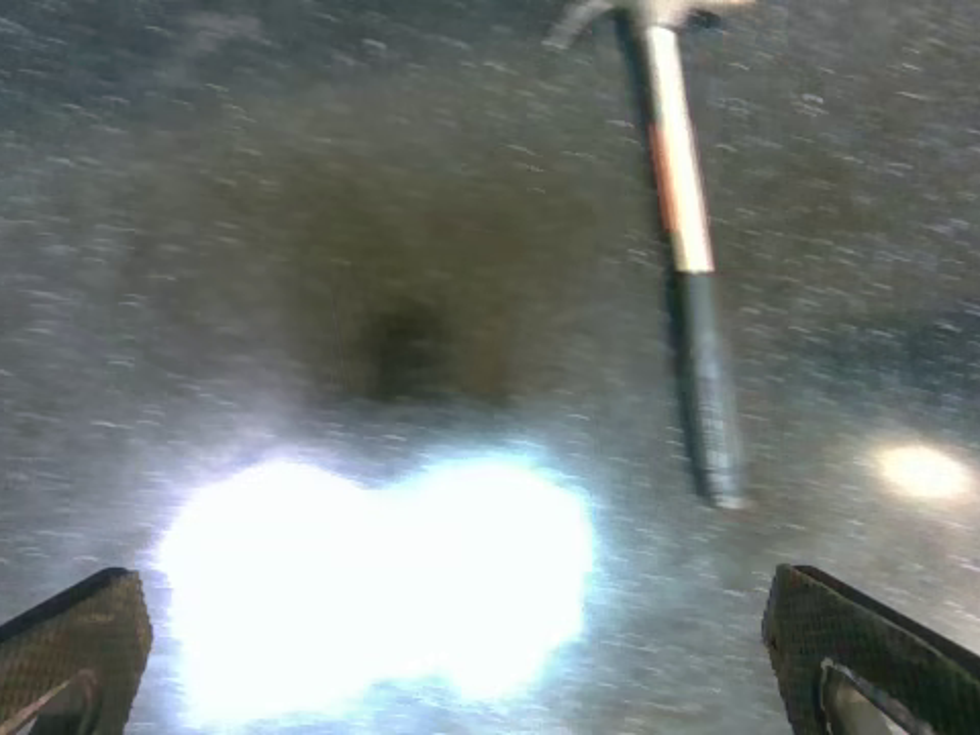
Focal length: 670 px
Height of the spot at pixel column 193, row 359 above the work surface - 0 cm
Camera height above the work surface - 22 cm
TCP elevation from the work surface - 12 cm
